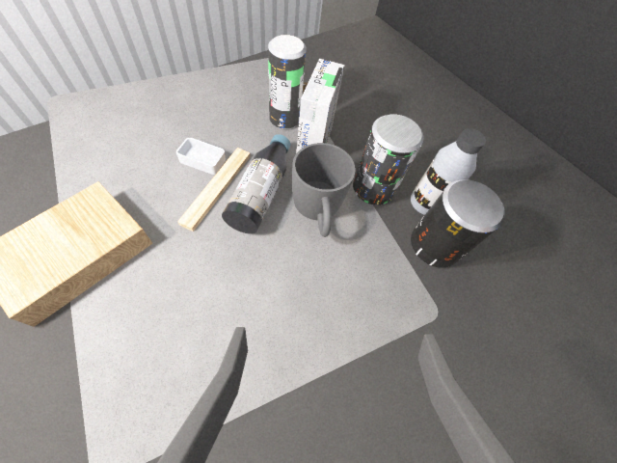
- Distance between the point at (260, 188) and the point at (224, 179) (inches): 3.2
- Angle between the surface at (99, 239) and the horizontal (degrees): 0
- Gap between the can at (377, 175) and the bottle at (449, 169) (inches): 1.1
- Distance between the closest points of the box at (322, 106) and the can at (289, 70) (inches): 0.8
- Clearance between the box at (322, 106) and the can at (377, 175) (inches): 2.4
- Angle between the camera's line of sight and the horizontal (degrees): 60
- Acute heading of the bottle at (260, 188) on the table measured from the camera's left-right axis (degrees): 72
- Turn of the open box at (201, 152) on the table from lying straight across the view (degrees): 20
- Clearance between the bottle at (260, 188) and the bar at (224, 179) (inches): 0.9
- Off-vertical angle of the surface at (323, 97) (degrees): 90
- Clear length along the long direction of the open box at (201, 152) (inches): 2.4
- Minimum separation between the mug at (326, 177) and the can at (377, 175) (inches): 0.7
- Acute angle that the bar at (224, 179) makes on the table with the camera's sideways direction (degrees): 65
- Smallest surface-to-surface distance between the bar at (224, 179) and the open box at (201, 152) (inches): 0.2
